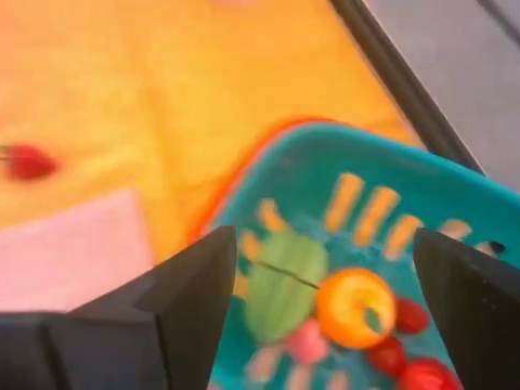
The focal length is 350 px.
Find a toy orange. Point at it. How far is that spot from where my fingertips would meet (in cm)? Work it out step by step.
Where the fingertips would meet: pixel (323, 253), depth: about 10.9 cm
Toy orange: pixel (354, 294), depth: about 22.8 cm
Ahead = object depth - fingertip depth = 22.8 - 10.9 = 11.9 cm
Right of the fingertips: about 3.2 cm
Down from the fingertips: about 4.7 cm
Distance = sqrt(ahead^2 + right^2 + down^2) = sqrt(11.9^2 + 3.2^2 + 4.7^2) = 13.2 cm
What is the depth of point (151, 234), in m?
0.283
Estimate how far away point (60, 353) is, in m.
0.042
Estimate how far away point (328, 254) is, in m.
0.275
